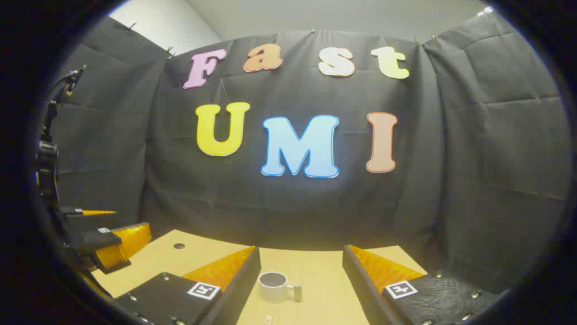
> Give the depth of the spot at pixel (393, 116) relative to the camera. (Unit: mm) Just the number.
775
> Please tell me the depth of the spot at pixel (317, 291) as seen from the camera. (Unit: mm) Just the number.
448
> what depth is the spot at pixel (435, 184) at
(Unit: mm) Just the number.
708
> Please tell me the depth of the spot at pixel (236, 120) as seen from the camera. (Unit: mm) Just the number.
918
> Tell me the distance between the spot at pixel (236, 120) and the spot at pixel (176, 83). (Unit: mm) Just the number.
626
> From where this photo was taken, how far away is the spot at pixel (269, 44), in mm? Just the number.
924
